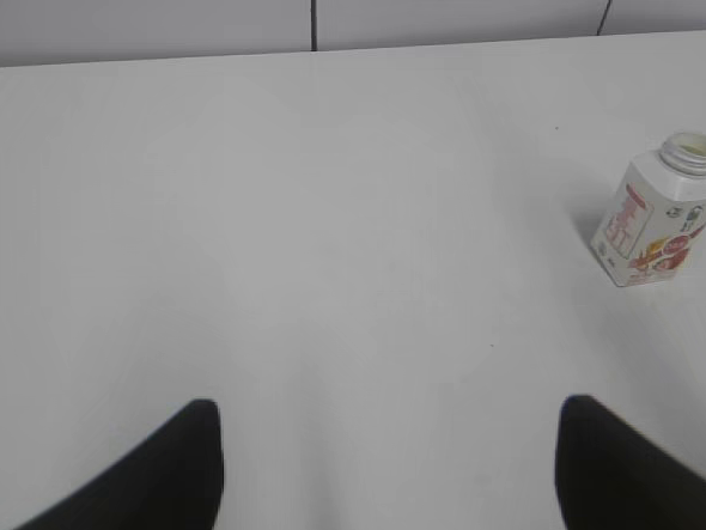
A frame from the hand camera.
Question: What lateral offset do the fingertips have to make up to be aligned with the bottle?
Options: right by 19 centimetres | left by 19 centimetres
Answer: right by 19 centimetres

Question: Determine if the end effector, advanced 50 centimetres along its pointing direction, would still be short of the bottle.
Options: Yes | No
Answer: No

